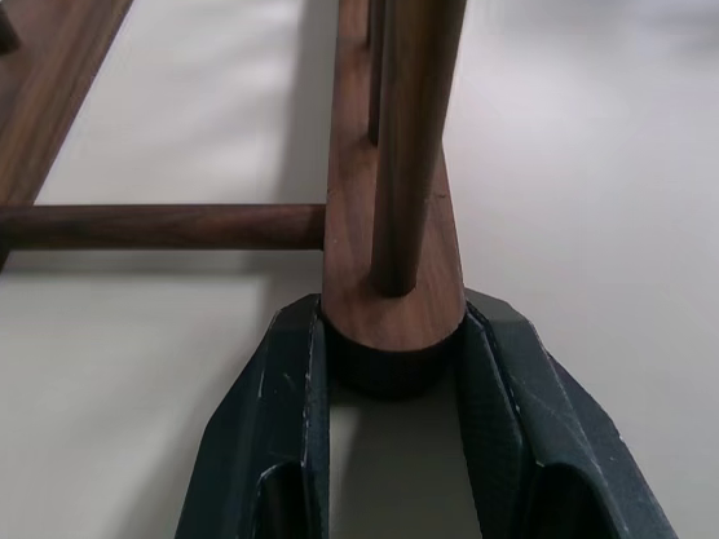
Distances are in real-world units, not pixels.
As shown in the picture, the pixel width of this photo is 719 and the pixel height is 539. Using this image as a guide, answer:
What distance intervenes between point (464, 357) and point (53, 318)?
84 millimetres

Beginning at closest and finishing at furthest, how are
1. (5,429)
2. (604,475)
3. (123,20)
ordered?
(604,475), (5,429), (123,20)

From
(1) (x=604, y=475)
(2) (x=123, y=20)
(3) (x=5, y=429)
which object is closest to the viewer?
(1) (x=604, y=475)

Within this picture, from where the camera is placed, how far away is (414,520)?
0.082m

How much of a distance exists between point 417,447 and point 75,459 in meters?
0.060

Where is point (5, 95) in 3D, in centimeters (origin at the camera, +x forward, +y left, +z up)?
(12.9, 9.3, 4.6)

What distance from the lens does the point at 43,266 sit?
11.2 cm

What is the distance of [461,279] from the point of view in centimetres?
8.8

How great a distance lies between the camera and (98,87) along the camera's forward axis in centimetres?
15.4

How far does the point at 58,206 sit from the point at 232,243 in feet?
0.130

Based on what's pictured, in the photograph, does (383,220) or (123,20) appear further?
(123,20)

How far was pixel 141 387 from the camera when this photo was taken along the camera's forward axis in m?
0.095

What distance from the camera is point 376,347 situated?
79 millimetres

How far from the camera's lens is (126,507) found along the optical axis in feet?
0.272

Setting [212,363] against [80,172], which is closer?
[212,363]

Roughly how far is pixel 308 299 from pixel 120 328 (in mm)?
42

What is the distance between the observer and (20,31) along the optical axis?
0.149 m

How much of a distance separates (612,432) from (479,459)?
2.0 cm

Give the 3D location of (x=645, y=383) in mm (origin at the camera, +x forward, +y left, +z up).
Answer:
(98, -54, -22)

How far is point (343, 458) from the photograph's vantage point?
0.088m

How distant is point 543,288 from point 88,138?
0.125 meters

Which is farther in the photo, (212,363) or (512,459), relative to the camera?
(212,363)

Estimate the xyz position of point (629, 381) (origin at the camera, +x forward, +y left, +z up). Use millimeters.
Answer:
(98, -51, -21)
